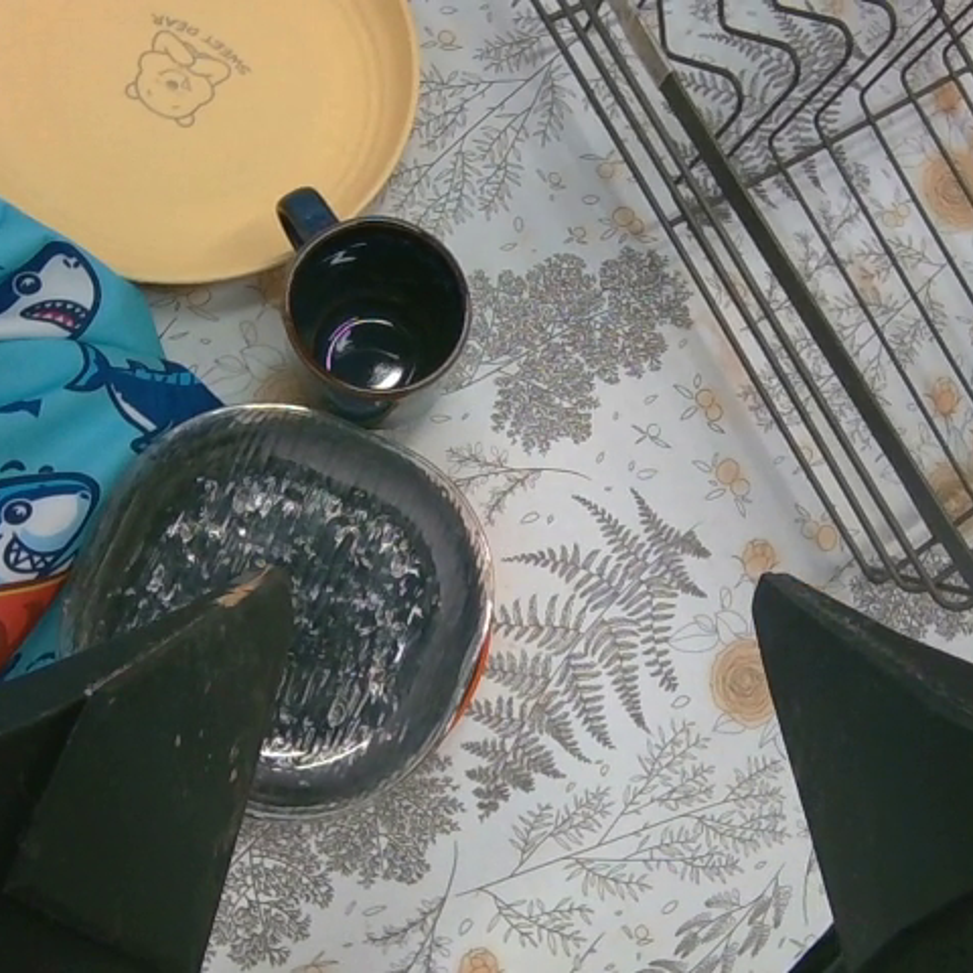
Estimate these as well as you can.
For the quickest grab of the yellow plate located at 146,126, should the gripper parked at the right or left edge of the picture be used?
left
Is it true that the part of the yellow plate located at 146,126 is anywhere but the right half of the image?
yes
